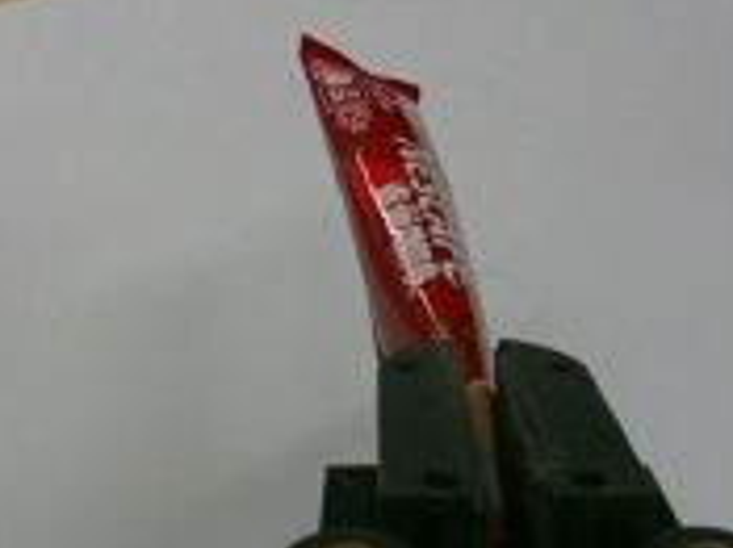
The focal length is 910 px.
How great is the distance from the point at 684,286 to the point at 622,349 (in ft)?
0.106

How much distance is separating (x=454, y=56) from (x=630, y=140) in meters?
0.075

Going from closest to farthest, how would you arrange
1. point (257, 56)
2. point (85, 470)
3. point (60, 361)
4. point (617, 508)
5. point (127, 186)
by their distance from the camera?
1. point (617, 508)
2. point (85, 470)
3. point (60, 361)
4. point (127, 186)
5. point (257, 56)

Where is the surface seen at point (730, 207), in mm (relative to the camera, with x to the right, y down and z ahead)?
(110, -20, 272)

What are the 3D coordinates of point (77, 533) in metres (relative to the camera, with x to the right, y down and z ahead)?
(-0.060, 0.054, 0.188)

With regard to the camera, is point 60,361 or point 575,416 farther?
point 60,361

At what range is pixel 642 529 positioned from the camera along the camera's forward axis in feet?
0.252

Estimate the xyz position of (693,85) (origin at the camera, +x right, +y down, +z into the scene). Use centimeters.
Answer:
(11.6, -6.6, 32.4)

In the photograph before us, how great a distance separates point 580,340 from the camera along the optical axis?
230 millimetres

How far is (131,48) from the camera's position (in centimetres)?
33.4

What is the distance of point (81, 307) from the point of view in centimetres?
23.8

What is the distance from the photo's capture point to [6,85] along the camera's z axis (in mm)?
315

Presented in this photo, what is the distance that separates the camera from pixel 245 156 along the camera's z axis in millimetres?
287

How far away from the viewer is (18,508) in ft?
0.631

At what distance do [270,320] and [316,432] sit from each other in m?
0.039

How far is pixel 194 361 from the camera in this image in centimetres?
22.4

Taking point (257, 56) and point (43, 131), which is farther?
point (257, 56)

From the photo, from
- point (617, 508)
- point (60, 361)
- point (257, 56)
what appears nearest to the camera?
point (617, 508)

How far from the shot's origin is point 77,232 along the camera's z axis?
259 millimetres

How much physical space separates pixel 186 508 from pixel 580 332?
10.8 centimetres

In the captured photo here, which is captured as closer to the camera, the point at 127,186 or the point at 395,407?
the point at 395,407

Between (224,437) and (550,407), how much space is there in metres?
0.128

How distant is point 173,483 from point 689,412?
12.1 cm
